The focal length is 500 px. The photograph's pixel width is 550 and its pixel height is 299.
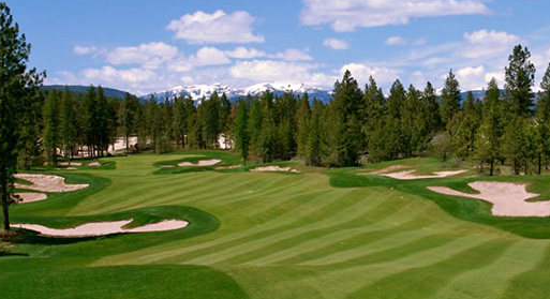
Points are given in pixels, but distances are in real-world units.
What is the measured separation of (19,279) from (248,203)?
79.8 feet

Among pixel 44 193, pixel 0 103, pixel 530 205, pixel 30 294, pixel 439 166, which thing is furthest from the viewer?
pixel 439 166

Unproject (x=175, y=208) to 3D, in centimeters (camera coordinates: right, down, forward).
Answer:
(-778, 463, 4032)

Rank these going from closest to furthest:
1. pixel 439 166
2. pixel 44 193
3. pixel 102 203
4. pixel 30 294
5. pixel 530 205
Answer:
pixel 30 294 < pixel 530 205 < pixel 102 203 < pixel 44 193 < pixel 439 166

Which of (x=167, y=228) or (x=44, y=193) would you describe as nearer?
(x=167, y=228)

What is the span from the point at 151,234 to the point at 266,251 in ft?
37.1

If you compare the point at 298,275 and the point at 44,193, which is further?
the point at 44,193

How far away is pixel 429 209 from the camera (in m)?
36.6

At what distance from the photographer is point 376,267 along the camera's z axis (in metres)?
19.6

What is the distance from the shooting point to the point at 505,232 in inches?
1209

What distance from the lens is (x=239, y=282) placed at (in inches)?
664

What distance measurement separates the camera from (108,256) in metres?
28.0

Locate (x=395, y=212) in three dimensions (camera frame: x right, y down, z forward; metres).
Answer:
(8.75, 4.59, 35.87)

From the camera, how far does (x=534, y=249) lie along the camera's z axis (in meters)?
24.4

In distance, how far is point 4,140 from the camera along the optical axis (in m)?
32.9

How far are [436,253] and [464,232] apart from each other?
7.90m

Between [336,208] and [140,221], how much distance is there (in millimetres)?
14528

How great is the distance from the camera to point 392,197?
39093 millimetres

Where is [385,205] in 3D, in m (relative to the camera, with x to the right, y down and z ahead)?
(8.40, 4.23, 37.49)

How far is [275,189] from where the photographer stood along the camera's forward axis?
5095 centimetres

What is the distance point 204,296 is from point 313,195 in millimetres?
26263

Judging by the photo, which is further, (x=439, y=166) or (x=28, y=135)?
(x=439, y=166)

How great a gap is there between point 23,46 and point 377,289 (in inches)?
1145
